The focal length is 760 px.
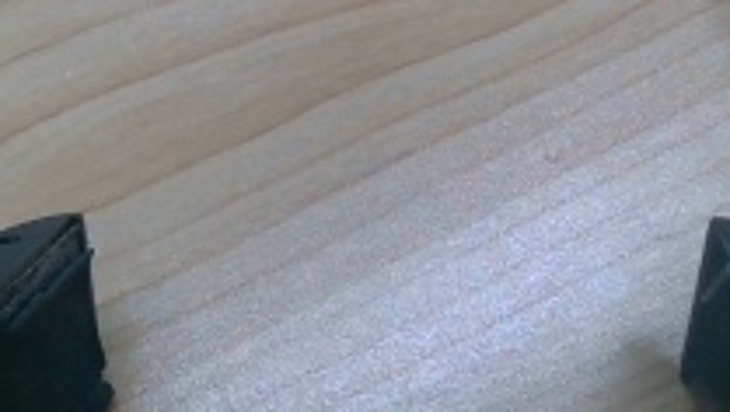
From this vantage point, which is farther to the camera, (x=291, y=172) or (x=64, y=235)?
(x=291, y=172)

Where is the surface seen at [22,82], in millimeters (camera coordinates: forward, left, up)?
(124, 56, 20)

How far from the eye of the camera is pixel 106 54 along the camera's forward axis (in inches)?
5.02

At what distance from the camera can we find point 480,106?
4.93 inches

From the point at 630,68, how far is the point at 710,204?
0.027 metres

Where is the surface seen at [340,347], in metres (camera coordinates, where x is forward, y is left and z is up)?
(0.104, 0.003, -0.020)

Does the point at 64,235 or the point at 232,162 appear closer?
the point at 64,235

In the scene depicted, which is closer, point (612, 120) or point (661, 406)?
point (661, 406)

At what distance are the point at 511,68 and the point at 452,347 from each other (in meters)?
0.051

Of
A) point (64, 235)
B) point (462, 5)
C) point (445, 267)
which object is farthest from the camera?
point (462, 5)

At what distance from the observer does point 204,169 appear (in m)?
0.117

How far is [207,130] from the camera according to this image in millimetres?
121

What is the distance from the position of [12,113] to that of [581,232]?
0.091 m

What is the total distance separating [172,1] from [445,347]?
0.076 meters

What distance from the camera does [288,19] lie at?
0.133m

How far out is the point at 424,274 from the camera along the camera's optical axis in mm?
110

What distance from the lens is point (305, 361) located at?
10.3cm

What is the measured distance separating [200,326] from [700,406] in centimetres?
7.0

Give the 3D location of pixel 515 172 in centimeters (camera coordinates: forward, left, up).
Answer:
(11.9, -2.3, 0.5)

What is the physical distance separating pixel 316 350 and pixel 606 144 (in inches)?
2.25

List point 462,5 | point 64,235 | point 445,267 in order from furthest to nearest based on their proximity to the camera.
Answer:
point 462,5 > point 445,267 > point 64,235

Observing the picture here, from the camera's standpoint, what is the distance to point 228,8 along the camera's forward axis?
13.3 centimetres

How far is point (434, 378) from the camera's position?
0.103 meters
